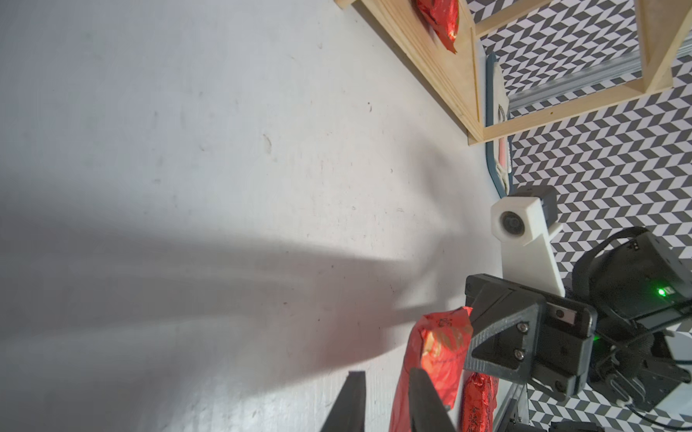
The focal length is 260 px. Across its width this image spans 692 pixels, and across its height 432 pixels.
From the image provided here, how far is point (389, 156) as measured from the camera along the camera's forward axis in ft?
0.717

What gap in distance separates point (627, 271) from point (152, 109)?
1.040 feet

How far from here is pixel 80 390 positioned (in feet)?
0.263

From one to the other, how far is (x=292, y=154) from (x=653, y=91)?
418mm

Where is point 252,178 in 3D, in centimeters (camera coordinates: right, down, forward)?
(-4.1, -1.5, 12.4)

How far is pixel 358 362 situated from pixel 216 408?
0.283ft

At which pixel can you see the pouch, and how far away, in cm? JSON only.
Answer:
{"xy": [436, 350], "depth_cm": 11.2}

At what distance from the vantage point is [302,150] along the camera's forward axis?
0.149 meters

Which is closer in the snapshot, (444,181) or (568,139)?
(444,181)

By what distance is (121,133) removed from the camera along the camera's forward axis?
0.094m

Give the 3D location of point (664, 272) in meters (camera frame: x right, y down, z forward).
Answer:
(0.240, 0.039, 0.167)

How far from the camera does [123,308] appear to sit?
8.8 cm

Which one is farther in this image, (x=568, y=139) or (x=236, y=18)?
(x=568, y=139)

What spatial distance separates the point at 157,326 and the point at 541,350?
0.239m

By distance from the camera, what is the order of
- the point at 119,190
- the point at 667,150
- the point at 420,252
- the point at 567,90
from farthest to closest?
the point at 567,90, the point at 667,150, the point at 420,252, the point at 119,190

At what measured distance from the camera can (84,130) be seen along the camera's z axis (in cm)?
8.8

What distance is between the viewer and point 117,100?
94 mm

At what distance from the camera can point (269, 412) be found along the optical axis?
0.118 meters
